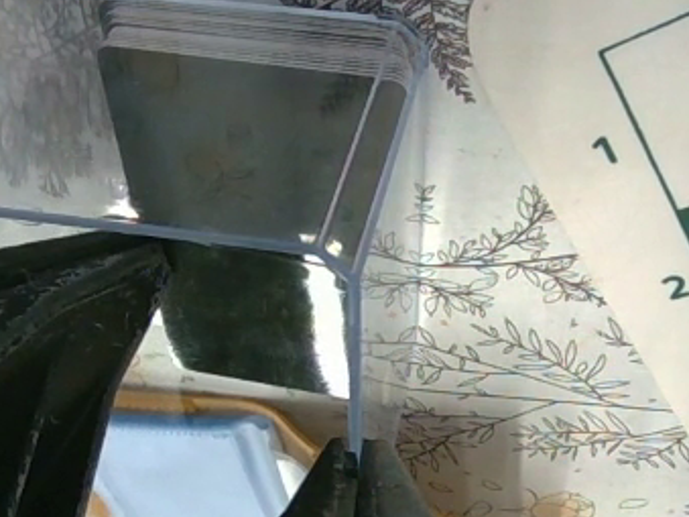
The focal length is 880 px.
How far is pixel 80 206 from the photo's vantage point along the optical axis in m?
0.208

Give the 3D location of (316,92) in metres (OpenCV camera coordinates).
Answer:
(-0.005, -0.028, 0.155)

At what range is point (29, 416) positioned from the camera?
0.476 ft

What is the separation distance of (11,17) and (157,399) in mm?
116

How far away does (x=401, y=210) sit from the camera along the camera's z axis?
17.7 centimetres

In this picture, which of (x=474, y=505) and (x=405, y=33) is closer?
(x=405, y=33)

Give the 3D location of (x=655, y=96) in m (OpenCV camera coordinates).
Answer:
(0.054, -0.028, 0.154)

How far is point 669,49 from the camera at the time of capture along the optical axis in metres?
0.148

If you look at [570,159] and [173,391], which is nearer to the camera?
[570,159]

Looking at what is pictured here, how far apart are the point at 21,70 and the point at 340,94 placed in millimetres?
73

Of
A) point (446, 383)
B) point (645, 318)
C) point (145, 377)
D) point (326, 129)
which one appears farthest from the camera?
point (145, 377)

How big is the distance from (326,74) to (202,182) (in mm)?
29

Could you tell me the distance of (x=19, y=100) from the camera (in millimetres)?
191

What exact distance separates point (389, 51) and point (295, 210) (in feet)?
0.110

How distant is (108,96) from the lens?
0.172m

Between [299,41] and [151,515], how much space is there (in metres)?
0.189

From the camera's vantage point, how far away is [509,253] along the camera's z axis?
0.188 meters

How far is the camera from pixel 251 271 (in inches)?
6.75

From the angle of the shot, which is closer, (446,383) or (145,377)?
(446,383)

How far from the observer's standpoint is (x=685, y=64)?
0.487 feet

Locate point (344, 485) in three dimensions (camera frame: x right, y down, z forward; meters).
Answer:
(0.000, 0.031, 0.117)

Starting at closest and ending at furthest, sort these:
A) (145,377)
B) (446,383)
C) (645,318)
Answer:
(645,318) → (446,383) → (145,377)

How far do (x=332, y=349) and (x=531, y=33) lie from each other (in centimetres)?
7.8
